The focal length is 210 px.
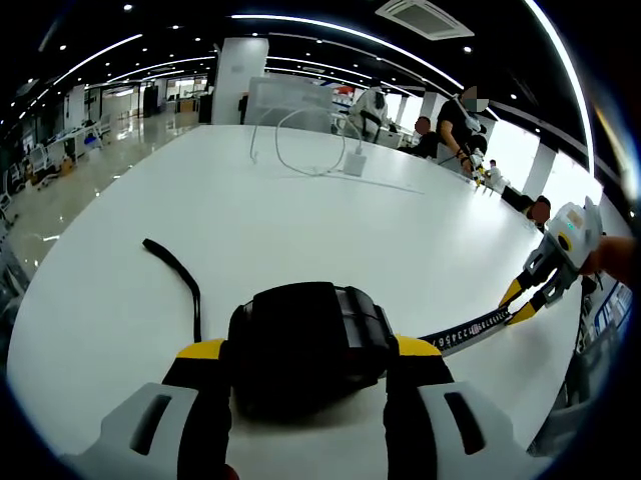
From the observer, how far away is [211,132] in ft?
2.192

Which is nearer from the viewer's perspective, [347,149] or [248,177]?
[248,177]

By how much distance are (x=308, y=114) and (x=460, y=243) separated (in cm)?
100.7

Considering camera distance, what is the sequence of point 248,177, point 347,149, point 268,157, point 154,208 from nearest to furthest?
point 154,208, point 248,177, point 268,157, point 347,149

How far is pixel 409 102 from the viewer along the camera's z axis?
15.788 feet

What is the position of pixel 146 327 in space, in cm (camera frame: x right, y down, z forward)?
(-13.8, 7.0, 12.3)

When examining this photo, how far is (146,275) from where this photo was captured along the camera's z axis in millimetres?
162

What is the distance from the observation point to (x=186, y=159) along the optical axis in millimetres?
410

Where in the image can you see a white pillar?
[239, 67]

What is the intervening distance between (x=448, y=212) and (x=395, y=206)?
19.6 cm

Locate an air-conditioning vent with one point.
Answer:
(426, 17)

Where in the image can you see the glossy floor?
[60, 190]

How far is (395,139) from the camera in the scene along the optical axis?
2865 mm

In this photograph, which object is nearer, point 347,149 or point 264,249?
point 264,249

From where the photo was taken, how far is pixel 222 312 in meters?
0.159

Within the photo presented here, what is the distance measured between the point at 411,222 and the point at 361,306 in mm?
323

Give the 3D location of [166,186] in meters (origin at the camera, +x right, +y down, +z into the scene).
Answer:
(-0.262, -0.100, 0.300)

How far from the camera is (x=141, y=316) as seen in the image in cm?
12.8

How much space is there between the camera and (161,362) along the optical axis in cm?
10.7

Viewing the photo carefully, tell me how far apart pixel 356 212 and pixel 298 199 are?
9.5cm
